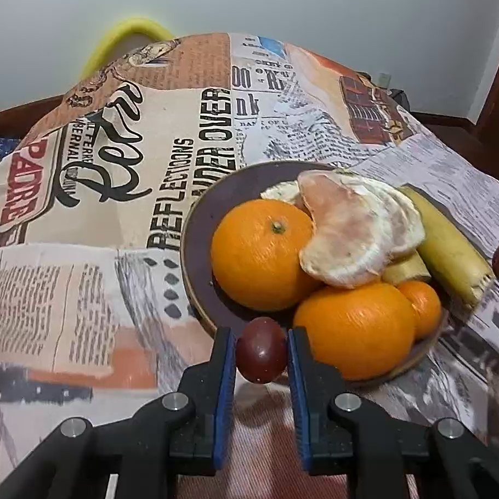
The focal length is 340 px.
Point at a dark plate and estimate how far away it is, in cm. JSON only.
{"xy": [203, 227], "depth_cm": 22.7}
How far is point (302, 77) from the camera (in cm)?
51.3
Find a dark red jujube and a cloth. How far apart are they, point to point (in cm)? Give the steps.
Dark red jujube: at (261, 349), depth ≈ 11.7 cm
Cloth: at (43, 282), depth ≈ 18.5 cm
Difference in the image plane ≈ 14.3 cm
Depth difference = 18.5 - 11.7 = 6.8 cm
Distance = sqrt(difference in the image plane^2 + depth difference^2) = sqrt(14.3^2 + 6.8^2) = 15.8 cm
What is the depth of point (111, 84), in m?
0.467
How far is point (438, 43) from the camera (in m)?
1.466
